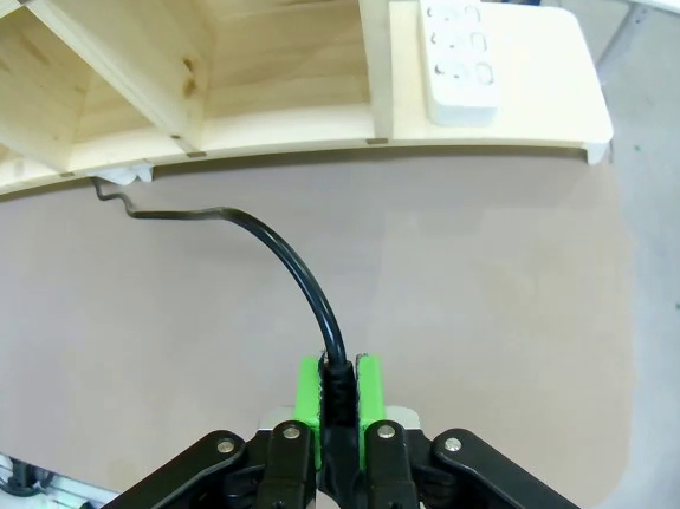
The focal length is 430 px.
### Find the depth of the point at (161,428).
about 43.8 centimetres

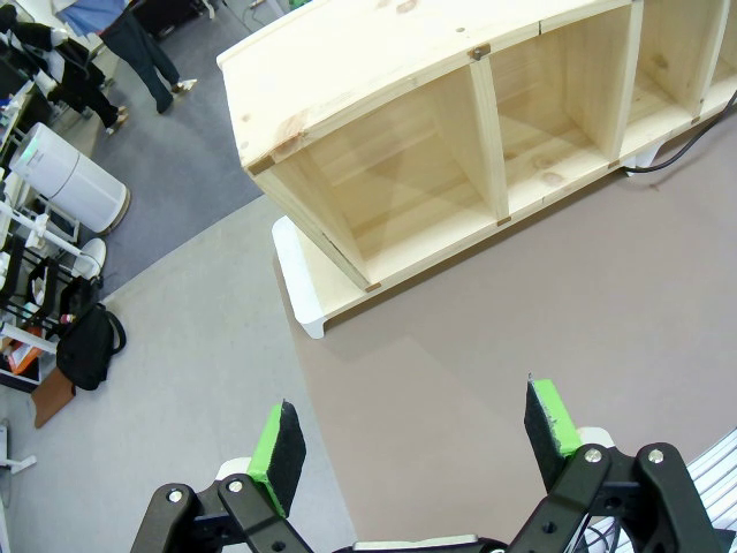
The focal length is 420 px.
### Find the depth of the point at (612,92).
about 38.7 centimetres

